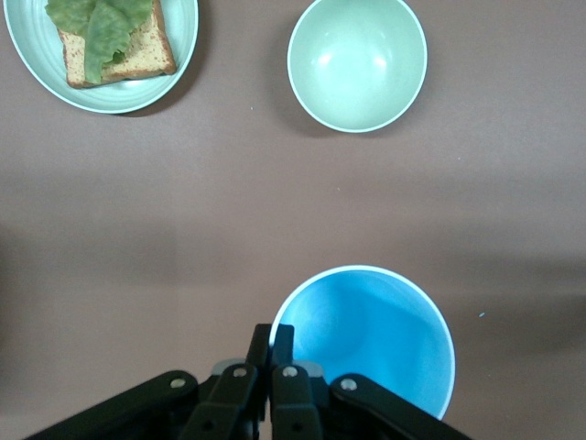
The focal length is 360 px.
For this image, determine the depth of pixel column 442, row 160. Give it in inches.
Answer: 16.2 inches.
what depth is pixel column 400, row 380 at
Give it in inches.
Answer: 6.7 inches.
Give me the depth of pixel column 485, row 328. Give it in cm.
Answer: 45.2 centimeters.
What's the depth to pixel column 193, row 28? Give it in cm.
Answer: 36.2 centimeters.
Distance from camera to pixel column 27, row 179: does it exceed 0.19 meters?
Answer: Yes.
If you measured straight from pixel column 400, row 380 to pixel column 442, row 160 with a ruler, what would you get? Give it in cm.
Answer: 30.8 centimeters.
